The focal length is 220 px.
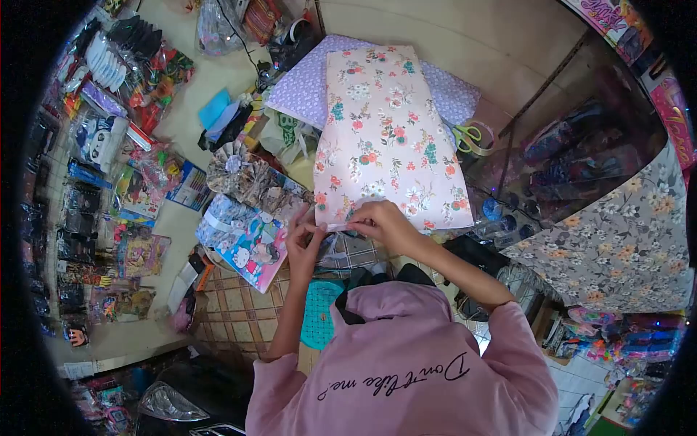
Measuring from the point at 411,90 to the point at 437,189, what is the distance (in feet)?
0.67

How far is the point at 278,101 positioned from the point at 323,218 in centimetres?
36.6

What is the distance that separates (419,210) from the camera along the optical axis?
41.3 centimetres

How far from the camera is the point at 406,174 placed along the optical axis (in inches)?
16.04

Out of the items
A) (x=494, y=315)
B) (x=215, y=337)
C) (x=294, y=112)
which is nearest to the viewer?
(x=494, y=315)

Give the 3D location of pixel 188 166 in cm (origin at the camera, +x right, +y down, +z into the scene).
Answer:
(-102.7, -28.9, 98.9)

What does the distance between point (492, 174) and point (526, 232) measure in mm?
250

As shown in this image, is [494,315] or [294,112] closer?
[494,315]

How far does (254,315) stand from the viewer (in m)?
1.35

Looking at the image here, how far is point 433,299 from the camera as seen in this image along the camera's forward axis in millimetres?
468

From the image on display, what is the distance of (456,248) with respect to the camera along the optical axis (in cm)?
136.0

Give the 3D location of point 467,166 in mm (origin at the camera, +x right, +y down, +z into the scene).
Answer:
(371, -175, 721)

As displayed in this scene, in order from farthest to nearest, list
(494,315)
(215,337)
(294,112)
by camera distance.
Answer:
(215,337), (294,112), (494,315)

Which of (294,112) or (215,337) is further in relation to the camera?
(215,337)

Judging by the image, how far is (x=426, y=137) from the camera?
39.4cm

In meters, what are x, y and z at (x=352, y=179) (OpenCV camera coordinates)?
(-0.020, -0.067, 0.402)

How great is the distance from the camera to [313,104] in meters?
0.49

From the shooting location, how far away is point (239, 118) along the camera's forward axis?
967mm

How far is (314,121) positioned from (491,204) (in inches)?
22.88

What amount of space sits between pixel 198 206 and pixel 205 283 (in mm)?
595

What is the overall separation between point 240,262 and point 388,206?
0.87 metres

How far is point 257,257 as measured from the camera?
857 millimetres
